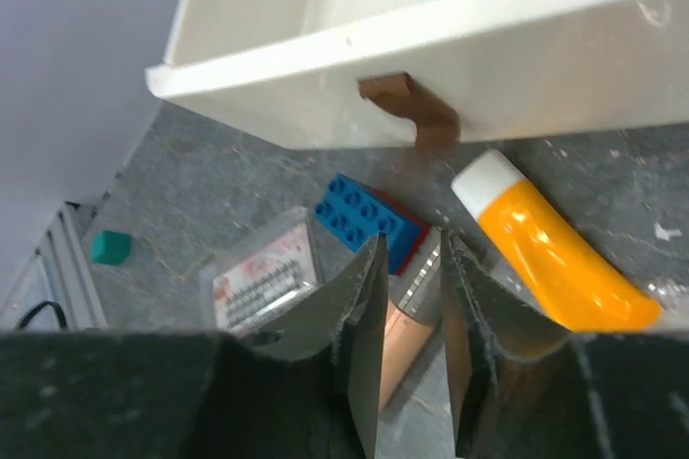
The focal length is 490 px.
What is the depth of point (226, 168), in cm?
43.4
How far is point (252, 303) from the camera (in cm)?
36.3
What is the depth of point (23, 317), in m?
0.580
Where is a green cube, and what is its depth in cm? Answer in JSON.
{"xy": [113, 241], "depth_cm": 48.6}
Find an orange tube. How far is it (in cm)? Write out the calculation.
Location: (584, 294)
Edge pixels: (524, 281), (573, 230)
Size in the image = sqrt((573 - 524)^2 + (281 - 230)^2) = 71 px
Real size ≈ 3.4 cm
Distance from the camera = focal length * real size / size in the image = 490 * 3.4 / 71 = 23.5 cm
